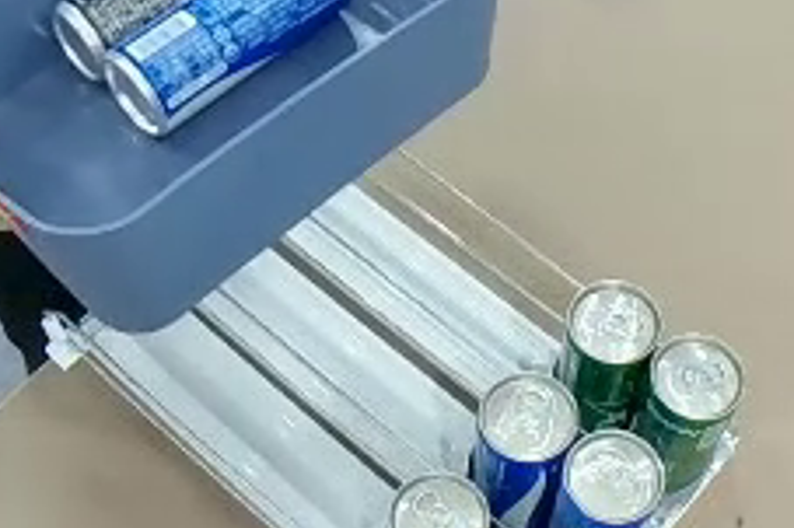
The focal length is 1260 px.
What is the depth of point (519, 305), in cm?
84.0
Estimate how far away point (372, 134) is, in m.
0.636
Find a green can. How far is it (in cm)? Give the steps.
Pixel: (694, 386)
Opposite edges: (644, 403), (729, 424)
Apparent size = √((729 - 644)² + (424 - 403)²) = 88 px
Actual size ≈ 4.7 cm
Distance = focal length · actual size / apparent size = 1260 · 4.7 / 88 = 67.3 cm
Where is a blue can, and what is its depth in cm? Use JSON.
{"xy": [274, 1], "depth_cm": 63.7}
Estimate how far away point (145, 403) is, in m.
0.768
